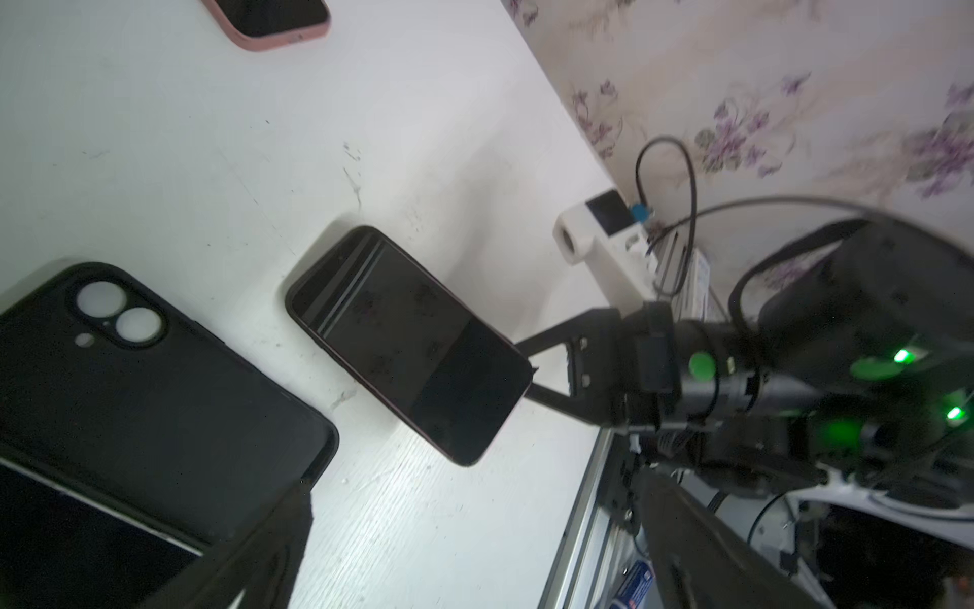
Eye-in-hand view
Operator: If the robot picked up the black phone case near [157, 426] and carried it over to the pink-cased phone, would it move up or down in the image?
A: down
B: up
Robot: B
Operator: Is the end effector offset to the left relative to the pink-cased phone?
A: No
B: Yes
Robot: A
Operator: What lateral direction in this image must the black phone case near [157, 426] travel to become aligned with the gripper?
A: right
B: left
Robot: A
